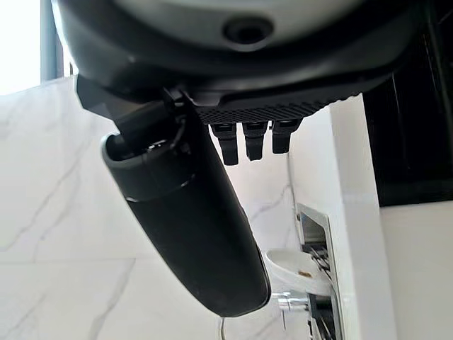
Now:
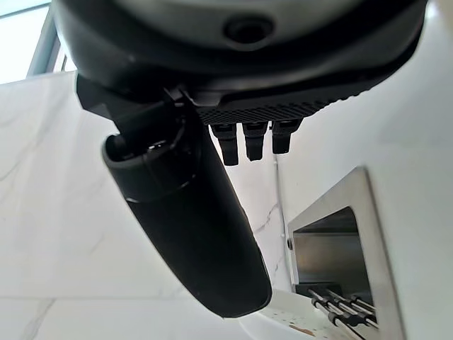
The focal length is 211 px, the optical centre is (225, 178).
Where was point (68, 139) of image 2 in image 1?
hidden
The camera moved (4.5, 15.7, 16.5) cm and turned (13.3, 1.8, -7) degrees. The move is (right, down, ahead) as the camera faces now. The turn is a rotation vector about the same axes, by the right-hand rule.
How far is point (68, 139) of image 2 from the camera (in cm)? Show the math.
Match in image 1: hidden, so can't triangulate
Depth ≈ 71.7 cm
